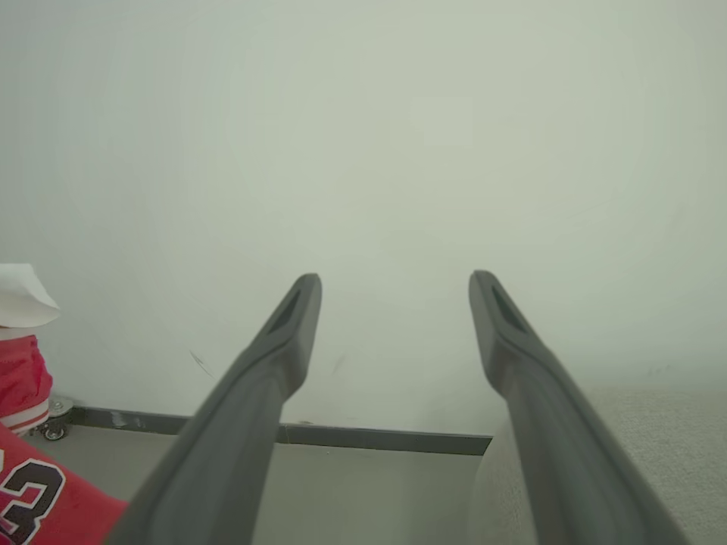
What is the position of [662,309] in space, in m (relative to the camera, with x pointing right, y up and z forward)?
(0.518, -0.063, 0.620)

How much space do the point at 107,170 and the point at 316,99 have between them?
382 mm

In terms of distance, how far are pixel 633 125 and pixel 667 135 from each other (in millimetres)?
52

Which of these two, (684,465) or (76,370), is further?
(76,370)

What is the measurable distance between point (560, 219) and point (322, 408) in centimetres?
57.8

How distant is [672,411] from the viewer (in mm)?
358

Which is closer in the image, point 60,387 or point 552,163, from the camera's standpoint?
point 552,163

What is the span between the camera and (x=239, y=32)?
553mm

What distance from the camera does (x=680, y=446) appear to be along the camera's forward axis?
0.31 metres

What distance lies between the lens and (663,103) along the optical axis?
511 millimetres

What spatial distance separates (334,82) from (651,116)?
1.479ft

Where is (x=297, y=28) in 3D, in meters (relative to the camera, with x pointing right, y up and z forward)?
(-0.090, 0.336, 0.542)

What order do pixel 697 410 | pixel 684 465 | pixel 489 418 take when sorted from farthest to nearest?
pixel 489 418
pixel 697 410
pixel 684 465

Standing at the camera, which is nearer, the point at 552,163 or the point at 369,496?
the point at 552,163

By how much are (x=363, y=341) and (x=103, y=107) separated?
57.7 cm

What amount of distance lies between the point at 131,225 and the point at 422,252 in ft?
1.69

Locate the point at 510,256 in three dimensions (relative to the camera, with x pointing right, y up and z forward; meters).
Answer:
(0.246, 0.027, 0.622)

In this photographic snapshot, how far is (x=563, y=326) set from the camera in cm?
65.6

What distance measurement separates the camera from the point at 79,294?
744 millimetres

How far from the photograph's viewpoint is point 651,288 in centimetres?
61.0

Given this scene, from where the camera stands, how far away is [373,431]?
0.79m

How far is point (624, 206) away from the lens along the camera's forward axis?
1.865 feet

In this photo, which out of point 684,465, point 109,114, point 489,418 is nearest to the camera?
point 684,465
